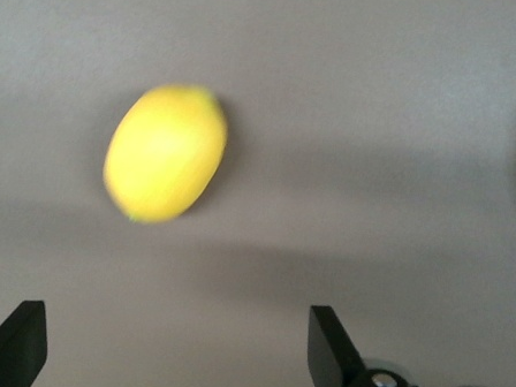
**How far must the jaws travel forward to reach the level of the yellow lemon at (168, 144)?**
3.0 in

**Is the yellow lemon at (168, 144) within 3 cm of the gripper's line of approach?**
no

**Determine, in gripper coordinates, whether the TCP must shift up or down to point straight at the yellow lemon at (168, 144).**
up

